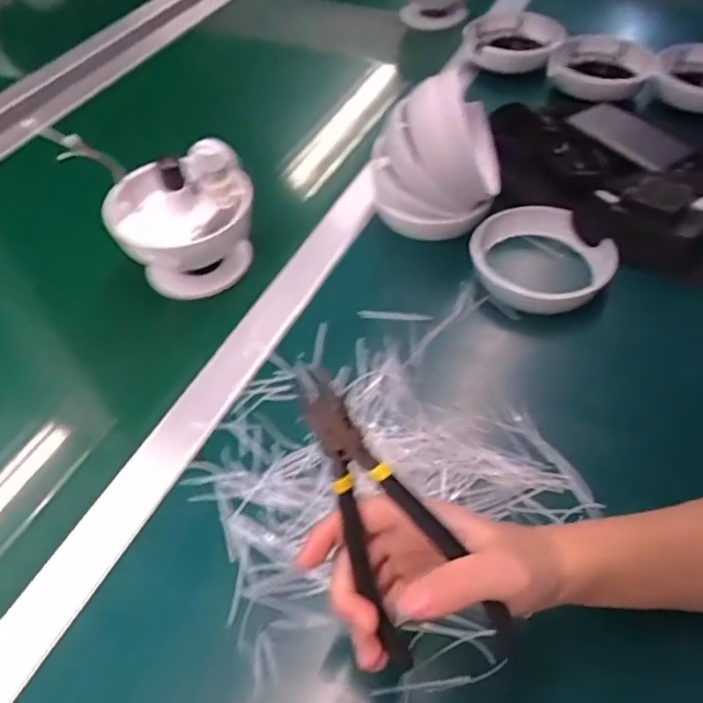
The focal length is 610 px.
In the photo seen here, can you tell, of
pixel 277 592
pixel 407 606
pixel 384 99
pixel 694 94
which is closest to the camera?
pixel 407 606

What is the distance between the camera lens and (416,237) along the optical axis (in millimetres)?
588

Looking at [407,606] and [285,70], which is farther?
[285,70]

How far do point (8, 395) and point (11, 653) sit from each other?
631 mm

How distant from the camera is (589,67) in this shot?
75.2 cm

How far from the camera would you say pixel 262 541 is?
0.398 m

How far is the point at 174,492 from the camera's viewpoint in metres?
0.424

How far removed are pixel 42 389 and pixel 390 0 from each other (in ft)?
2.734

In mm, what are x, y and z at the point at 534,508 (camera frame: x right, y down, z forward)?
(121, 104, 406)

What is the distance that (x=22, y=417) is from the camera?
40.35 inches

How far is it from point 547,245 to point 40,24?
4.493 feet

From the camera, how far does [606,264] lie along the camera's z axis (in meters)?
0.505

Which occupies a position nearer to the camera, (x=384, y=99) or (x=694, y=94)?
(x=694, y=94)

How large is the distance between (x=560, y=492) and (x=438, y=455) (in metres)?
0.085

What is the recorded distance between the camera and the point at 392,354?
0.492 meters

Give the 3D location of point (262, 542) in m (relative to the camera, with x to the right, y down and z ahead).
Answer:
(-0.057, 0.124, 0.398)

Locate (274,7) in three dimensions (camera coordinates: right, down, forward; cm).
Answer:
(-11.1, -49.4, 88.1)

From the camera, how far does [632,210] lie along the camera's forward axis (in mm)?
548

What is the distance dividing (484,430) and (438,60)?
601 millimetres

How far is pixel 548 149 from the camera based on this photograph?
0.647 meters

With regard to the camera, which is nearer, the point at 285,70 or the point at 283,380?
the point at 283,380

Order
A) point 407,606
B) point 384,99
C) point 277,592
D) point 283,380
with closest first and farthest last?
point 407,606 < point 277,592 < point 283,380 < point 384,99

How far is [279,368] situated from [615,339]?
281 millimetres
